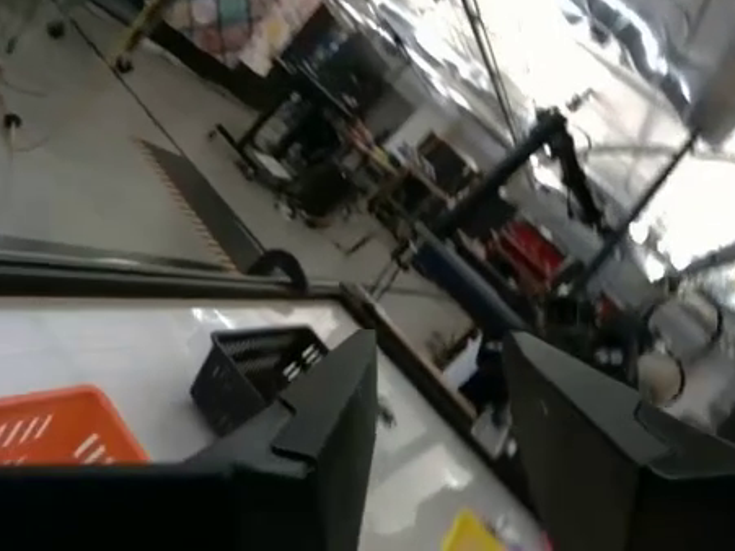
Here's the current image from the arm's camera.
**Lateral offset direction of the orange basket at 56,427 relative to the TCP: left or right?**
That's left.

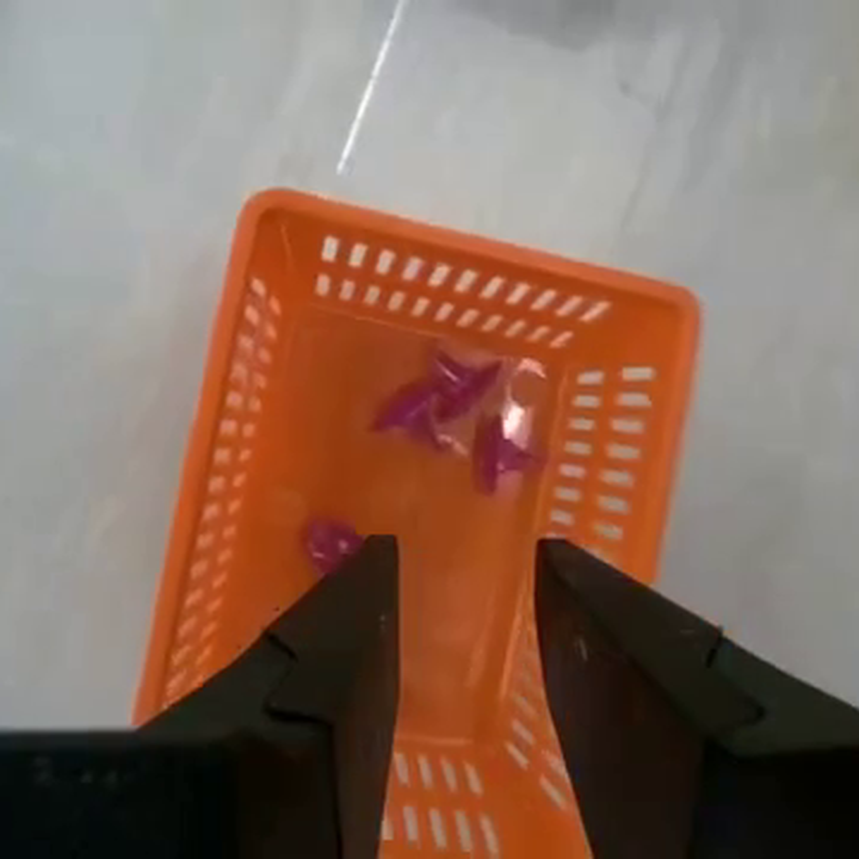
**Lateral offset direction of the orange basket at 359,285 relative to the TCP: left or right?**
That's left.

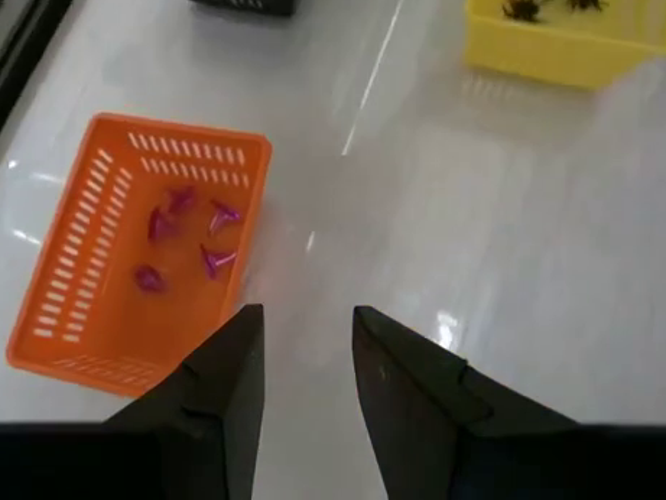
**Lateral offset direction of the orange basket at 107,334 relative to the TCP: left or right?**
That's left.

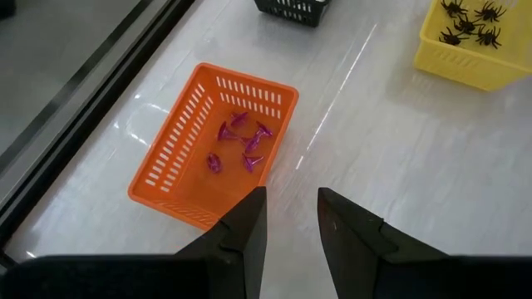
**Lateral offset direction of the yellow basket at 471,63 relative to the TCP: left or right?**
That's right.

